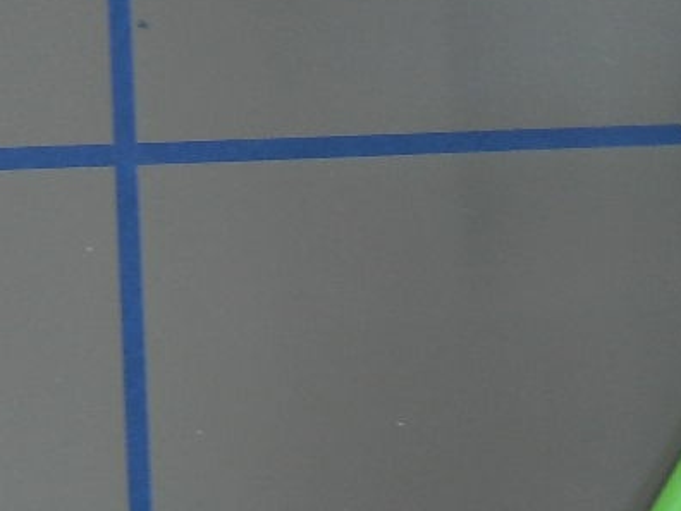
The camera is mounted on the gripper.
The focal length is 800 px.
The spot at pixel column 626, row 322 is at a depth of 0.393 metres.
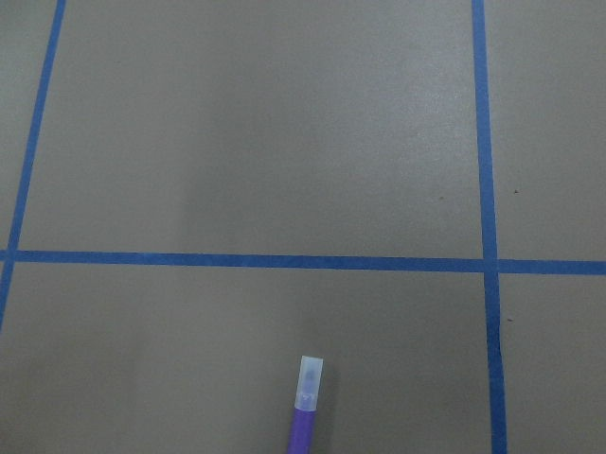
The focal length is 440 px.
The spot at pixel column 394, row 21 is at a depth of 0.379 metres.
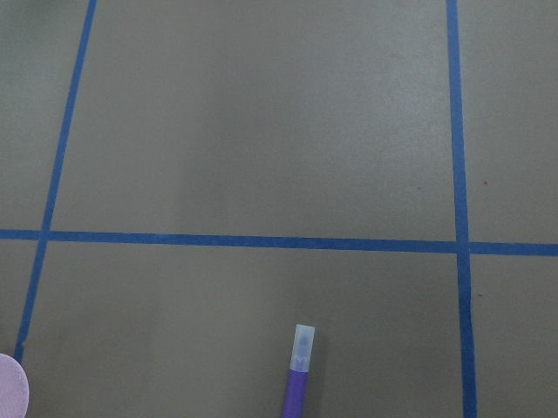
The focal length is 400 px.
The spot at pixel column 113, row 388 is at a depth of 0.354 metres.
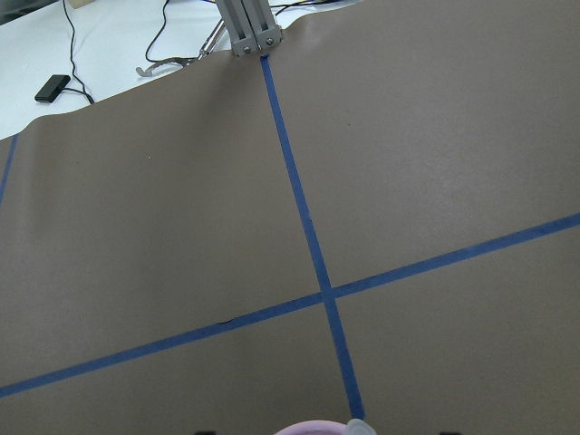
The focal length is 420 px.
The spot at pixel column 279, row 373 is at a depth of 0.344 metres.
